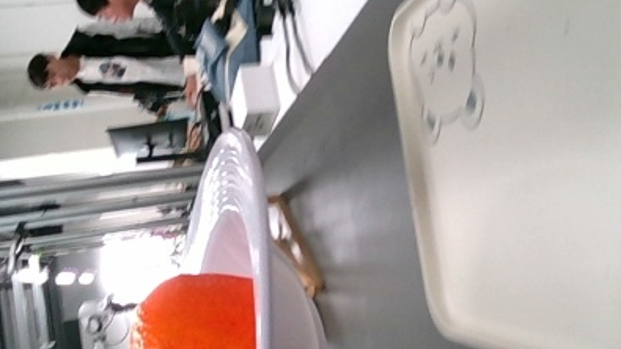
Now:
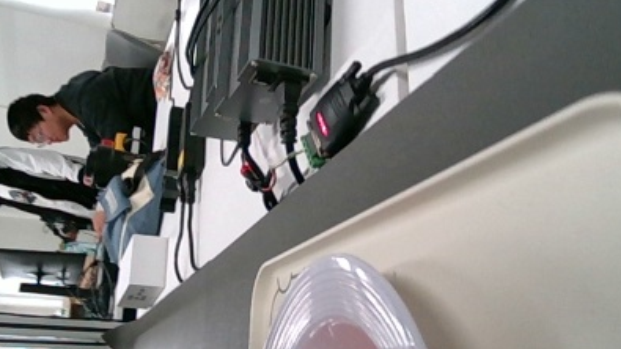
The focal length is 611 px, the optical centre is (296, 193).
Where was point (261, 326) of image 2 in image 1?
[403, 73]
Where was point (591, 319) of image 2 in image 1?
out of view
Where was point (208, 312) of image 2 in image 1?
[337, 100]
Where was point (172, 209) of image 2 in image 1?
[269, 35]
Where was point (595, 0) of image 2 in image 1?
out of view
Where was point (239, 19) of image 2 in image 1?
out of view
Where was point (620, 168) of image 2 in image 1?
out of view
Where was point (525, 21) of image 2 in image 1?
out of view
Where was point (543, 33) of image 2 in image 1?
out of view
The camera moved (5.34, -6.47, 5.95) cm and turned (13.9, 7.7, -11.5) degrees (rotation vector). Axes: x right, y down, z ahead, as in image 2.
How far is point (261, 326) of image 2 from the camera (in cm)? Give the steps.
In image 1: (403, 73)
Lens distortion: small
Without the rotation = (403, 73) rotated by (-13.9, -7.7, 11.5) degrees = (325, 238)
Shift in y = 238 - 326 = -88 px
Pixels from centre = 238 - 193 = 45 px
Depth = (focal length * move down - pixels from centre * move ahead) / shift = (611 * (-6.47) - 45 * 5.95) / (-88) = (-3953.17 - 267.75) / (-88) = -4220.92 / (-88) = 48.0 cm
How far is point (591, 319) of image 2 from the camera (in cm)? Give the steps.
In image 1: out of view, so can't triangulate
Depth ~ 18.7 cm
